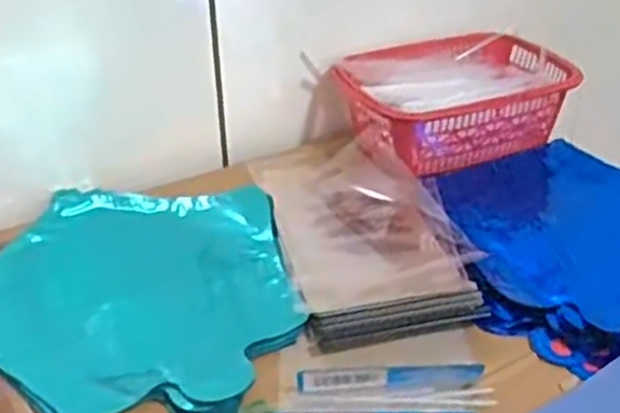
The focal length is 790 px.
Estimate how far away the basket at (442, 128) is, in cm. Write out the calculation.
Edge pixels: (350, 121), (583, 78)
True size ≈ 22.4 cm
Size in pixels = √((583 - 350)² + (121 - 78)²) = 237 px
Depth = focal length × true size / size in pixels = 790 × 22.4 / 237 = 74.7 cm
